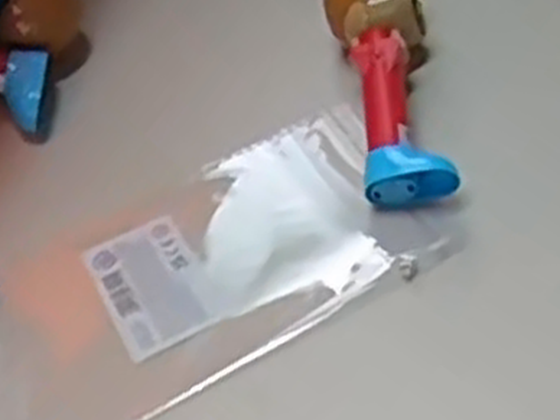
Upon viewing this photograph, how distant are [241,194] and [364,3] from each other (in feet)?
0.327

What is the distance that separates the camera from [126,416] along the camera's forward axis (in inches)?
15.23

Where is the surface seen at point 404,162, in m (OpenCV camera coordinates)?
(0.051, -0.019, 0.420)

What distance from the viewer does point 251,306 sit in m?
0.411

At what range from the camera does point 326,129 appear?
46.0 cm

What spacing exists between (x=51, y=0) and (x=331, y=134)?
146mm

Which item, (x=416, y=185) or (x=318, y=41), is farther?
(x=318, y=41)

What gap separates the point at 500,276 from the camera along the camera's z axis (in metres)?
0.417

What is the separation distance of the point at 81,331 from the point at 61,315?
1.2 cm

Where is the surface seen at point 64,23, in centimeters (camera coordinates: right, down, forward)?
(-10.1, -8.7, 49.1)

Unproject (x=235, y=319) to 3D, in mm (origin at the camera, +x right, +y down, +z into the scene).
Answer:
(-17, 43, 407)

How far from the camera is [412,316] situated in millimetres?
404

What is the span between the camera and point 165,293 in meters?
0.419

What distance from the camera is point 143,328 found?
0.411m

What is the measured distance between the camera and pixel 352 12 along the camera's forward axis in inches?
18.01

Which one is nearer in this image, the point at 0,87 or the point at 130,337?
the point at 130,337

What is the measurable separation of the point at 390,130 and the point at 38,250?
0.157 m

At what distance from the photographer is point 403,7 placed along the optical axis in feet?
1.499

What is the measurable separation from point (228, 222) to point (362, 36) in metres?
0.103

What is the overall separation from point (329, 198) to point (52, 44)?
154mm

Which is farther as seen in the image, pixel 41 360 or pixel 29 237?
pixel 29 237
